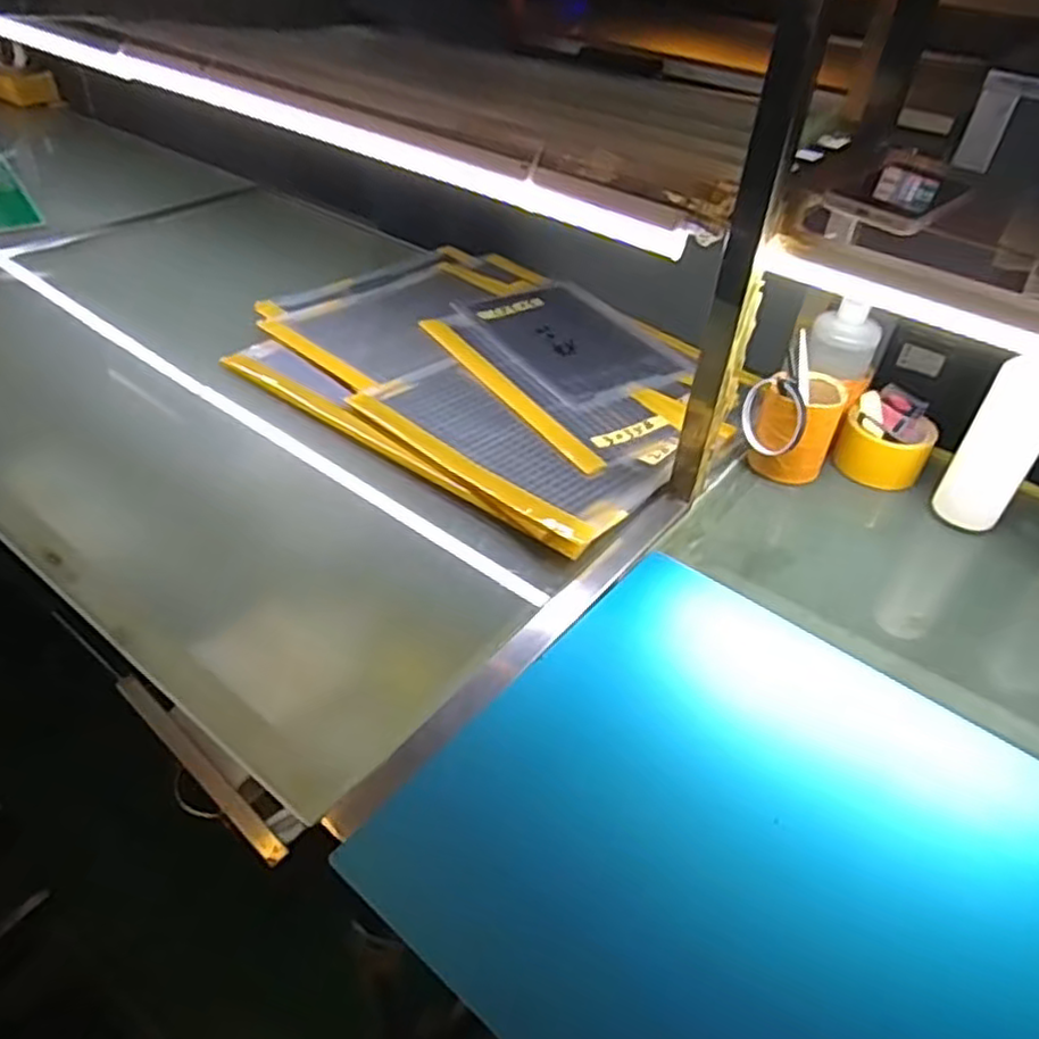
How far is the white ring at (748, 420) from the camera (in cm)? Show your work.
Opposite edges: (776, 374), (776, 457)
True span ≈ 9.1 cm
Apparent span = 457 − 374 = 83 px
Focal length ≈ 760 px
Distance from the camera = focal length × true span / apparent span = 760 × 9.1 / 83 = 83.3 cm
